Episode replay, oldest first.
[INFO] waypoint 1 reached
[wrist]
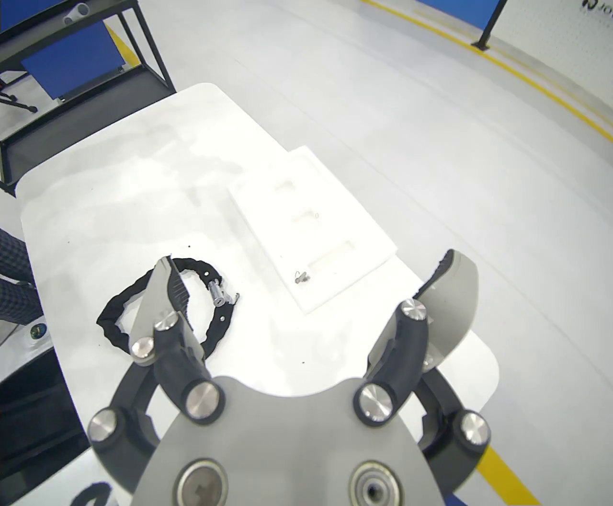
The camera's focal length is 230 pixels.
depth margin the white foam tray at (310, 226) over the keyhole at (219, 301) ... 6.2 cm
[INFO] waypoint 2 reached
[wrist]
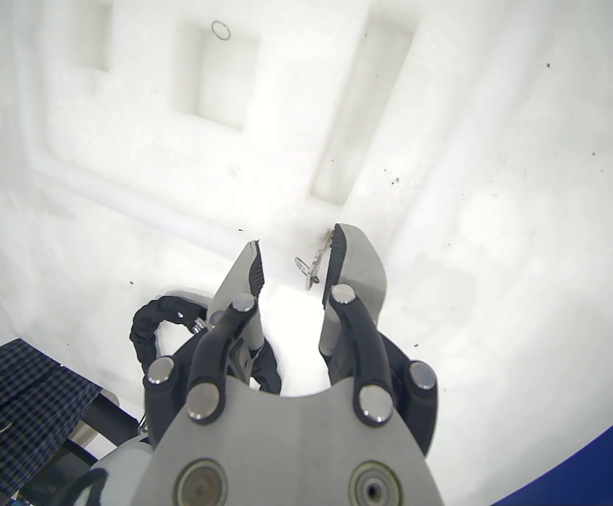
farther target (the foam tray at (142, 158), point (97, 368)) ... point (97, 368)
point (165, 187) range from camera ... 15.5 cm
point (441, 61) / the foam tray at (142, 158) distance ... 17.8 cm
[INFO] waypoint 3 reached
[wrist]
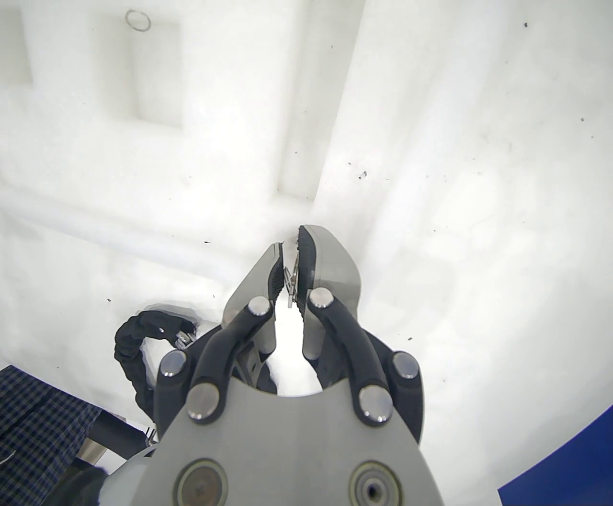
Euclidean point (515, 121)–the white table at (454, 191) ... 4.6 cm
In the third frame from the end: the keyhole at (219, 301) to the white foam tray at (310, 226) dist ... 20.7 cm
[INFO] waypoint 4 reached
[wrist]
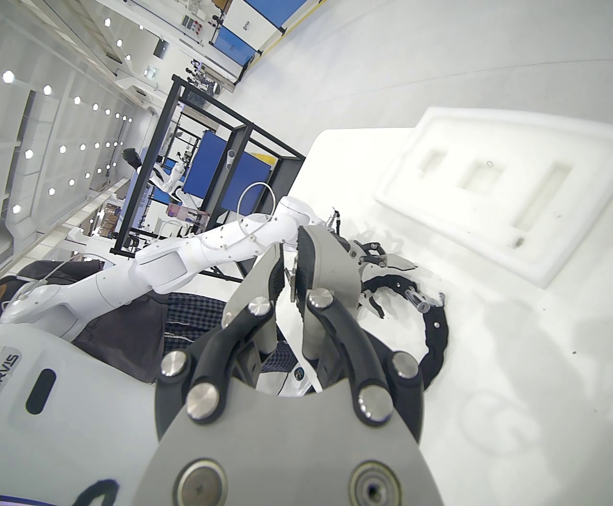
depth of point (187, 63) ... 537.6 cm
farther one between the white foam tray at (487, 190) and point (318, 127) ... point (318, 127)
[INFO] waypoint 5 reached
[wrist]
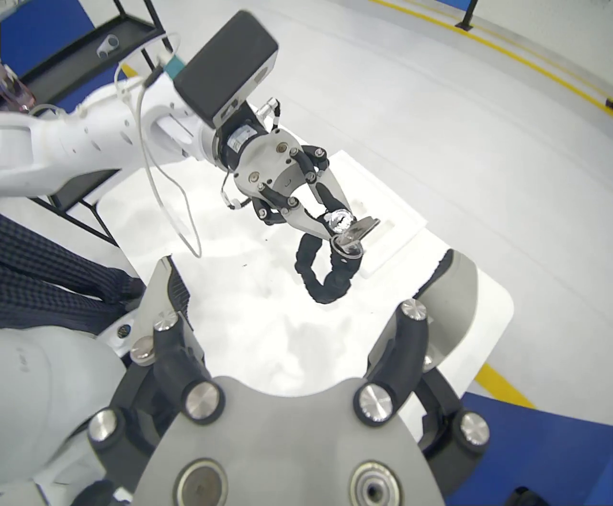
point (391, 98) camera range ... 163.0 cm
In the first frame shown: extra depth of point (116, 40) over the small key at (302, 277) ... 147.4 cm
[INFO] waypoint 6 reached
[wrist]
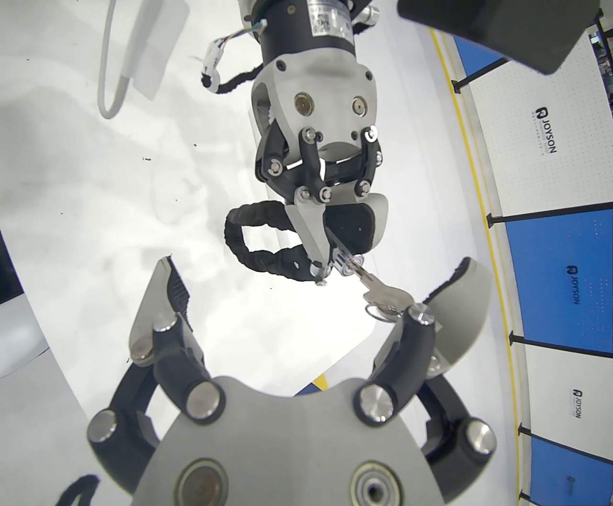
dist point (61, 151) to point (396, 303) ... 47.0 cm
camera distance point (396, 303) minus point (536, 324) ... -218.4 cm
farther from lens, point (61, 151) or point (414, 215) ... point (414, 215)
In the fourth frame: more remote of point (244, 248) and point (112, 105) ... point (112, 105)
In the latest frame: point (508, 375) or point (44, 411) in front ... point (44, 411)
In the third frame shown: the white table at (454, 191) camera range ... 13.2 cm
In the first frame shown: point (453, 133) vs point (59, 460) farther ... point (453, 133)
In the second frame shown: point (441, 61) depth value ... 9.2 cm
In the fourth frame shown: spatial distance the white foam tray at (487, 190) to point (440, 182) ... 7.5 cm
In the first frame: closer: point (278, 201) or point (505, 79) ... point (278, 201)
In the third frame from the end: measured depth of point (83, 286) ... 47.5 cm
